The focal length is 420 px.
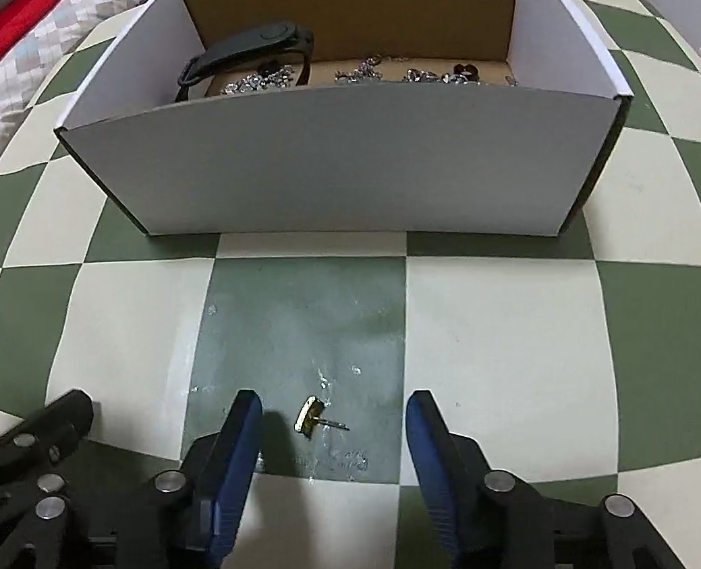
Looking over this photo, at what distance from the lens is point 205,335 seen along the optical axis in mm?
145

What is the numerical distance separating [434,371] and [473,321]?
0.02m

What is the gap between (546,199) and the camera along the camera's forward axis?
4.99 inches

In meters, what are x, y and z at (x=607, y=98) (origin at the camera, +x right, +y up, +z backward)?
(0.067, 0.049, -0.086)

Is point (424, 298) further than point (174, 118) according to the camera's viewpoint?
Yes

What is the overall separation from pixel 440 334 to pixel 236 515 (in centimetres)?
8.6

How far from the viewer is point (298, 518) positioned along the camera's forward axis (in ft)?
0.38

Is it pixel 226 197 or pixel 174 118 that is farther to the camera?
pixel 226 197

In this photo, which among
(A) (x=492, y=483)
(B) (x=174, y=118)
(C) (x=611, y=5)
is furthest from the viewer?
(C) (x=611, y=5)

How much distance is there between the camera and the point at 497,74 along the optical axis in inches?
7.42

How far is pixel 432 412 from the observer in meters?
0.10

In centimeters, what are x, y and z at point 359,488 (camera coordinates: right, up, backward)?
(0.3, -6.3, -11.7)

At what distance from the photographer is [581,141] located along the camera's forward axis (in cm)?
10.1

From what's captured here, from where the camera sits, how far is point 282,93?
9.7 cm

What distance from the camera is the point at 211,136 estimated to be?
0.369 ft

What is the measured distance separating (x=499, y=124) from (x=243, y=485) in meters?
0.11

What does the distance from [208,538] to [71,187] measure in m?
0.22

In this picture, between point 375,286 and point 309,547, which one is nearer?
point 309,547

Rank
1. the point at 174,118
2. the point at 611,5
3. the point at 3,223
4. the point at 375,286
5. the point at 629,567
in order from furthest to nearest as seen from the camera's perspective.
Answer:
the point at 611,5 → the point at 3,223 → the point at 375,286 → the point at 174,118 → the point at 629,567

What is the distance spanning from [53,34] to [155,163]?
1.391 ft

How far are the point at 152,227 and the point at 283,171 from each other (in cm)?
7.3

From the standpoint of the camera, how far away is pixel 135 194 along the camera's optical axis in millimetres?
140

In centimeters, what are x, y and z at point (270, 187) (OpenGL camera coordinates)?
(-2.6, 3.2, -13.4)
